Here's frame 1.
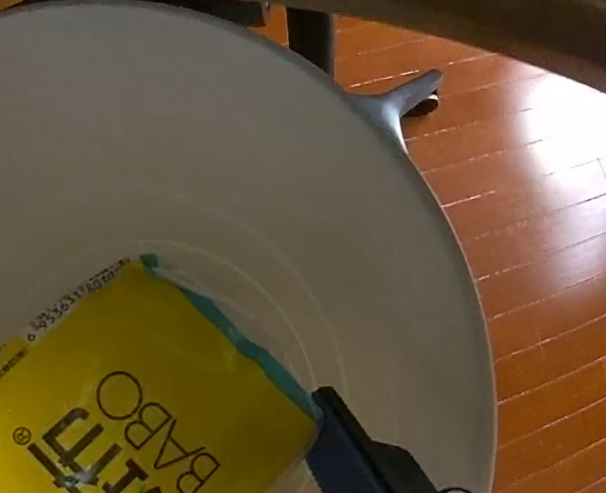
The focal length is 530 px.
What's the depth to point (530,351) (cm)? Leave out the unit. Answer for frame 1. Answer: 86.8
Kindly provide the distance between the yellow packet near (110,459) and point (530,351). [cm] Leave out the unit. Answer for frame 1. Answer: 91.4
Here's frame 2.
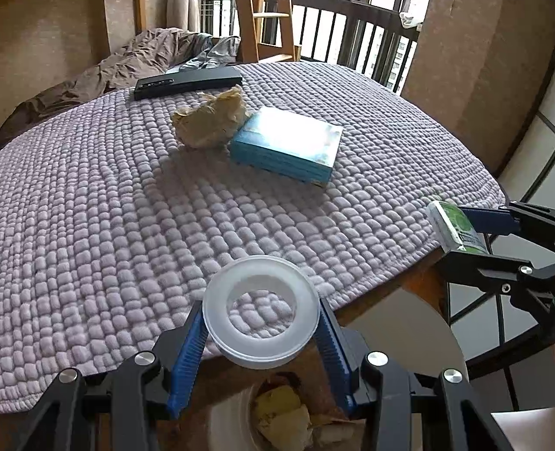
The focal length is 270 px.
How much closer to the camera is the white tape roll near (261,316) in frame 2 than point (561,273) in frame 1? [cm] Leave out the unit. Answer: 75.7
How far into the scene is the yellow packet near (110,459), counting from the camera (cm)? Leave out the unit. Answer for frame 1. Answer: 8.0
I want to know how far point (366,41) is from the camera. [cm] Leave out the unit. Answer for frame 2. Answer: 153.1
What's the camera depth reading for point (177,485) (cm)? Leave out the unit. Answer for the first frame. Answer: 8.2
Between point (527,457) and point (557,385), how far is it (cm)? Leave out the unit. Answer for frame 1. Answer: 13.1
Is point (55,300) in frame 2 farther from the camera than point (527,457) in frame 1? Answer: no
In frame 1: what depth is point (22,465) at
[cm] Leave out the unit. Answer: 7.4
